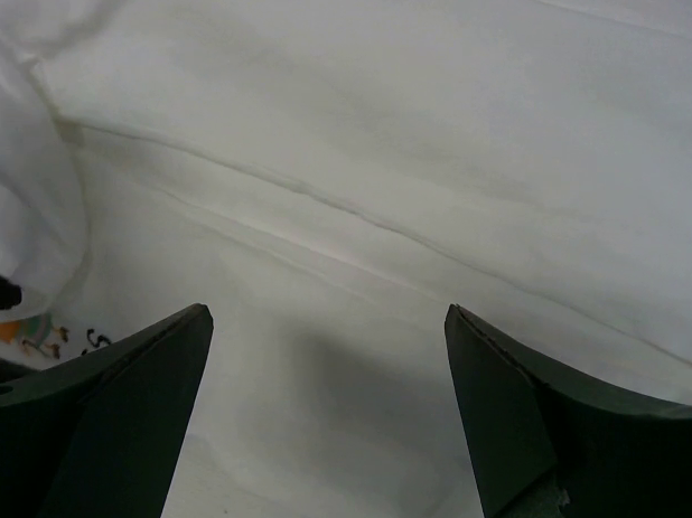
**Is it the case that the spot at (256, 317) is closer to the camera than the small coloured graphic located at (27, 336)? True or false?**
True

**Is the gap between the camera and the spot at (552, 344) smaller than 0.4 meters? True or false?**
True

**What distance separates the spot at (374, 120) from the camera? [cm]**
19.7

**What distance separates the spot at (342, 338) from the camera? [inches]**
8.3

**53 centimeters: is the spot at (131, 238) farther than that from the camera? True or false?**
False

